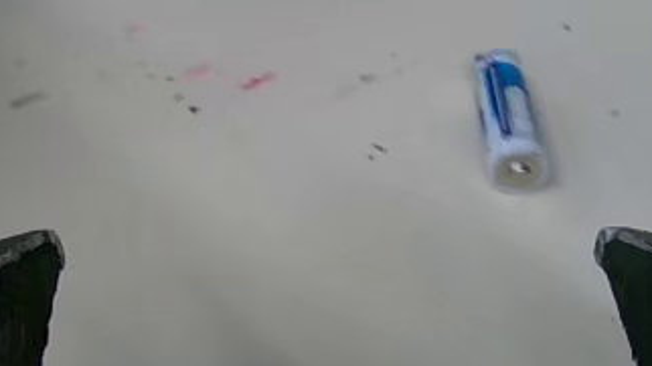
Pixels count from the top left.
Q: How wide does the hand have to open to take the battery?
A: About 12mm
